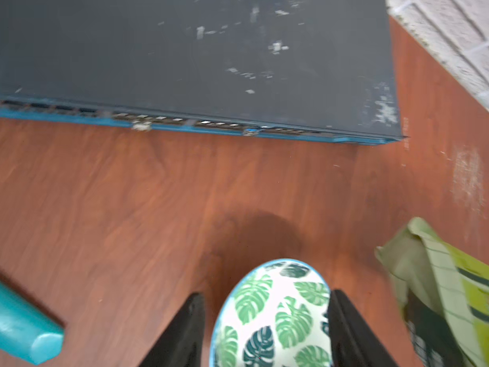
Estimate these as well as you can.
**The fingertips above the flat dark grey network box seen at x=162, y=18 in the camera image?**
No.

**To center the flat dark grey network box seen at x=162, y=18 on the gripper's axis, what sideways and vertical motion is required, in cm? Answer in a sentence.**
It's 9.1 cm to the left and 7.8 cm up in the gripper's frame.

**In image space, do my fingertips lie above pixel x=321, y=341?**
Yes.

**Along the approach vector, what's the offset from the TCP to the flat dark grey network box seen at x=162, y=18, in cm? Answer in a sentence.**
Depth-wise, along the approach, the flat dark grey network box seen at x=162, y=18 lies in front of the fingers by 18.8 cm.

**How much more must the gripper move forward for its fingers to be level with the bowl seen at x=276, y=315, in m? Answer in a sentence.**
The along-axis distance from the fingertips to the bowl seen at x=276, y=315 works out to 0.109 m.

